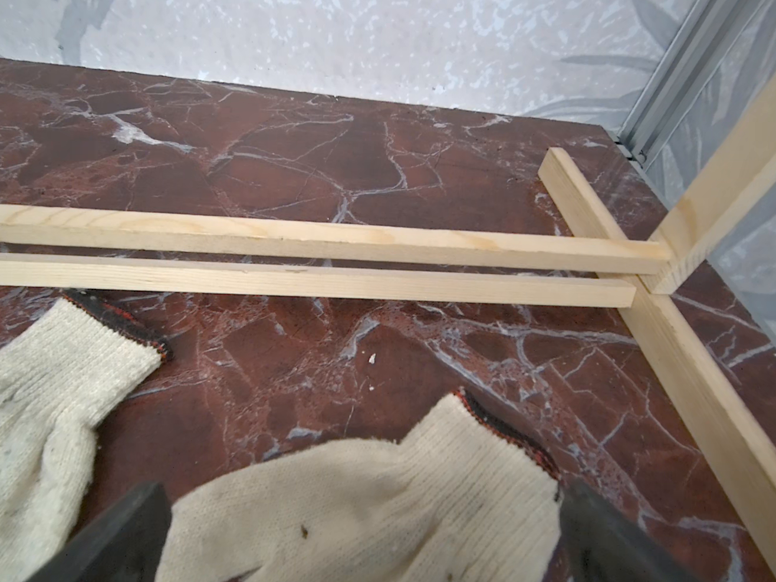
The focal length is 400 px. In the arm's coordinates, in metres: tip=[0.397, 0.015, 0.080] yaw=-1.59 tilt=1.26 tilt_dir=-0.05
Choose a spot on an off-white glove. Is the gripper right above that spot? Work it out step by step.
Off-white glove: pixel (369, 529)
Spot straight below the gripper: (343, 564)
Error right in the image ≈ 0.009 m
Error up in the image ≈ 0.010 m
Image right, in the arm's axes = (cos(yaw), sin(yaw)) = (cos(-1.59), sin(-1.59)) = (-0.019, -1.000)
Image up, in the arm's axes = (-sin(yaw), cos(yaw)) = (1.000, -0.019)
Move = error right × image right + error up × image up = 0.009 × (-0.019, -1.000) + 0.010 × (1.000, -0.019) = (0.010, -0.009) m
Goal = tip + move = (0.397, 0.015) + (0.010, -0.009) = (0.407, 0.006) m
Length of the move = √(0.010² + (-0.009)²) = 0.013 m
Lined up (within 0.02 m)? 0.013 < 0.02, so yes
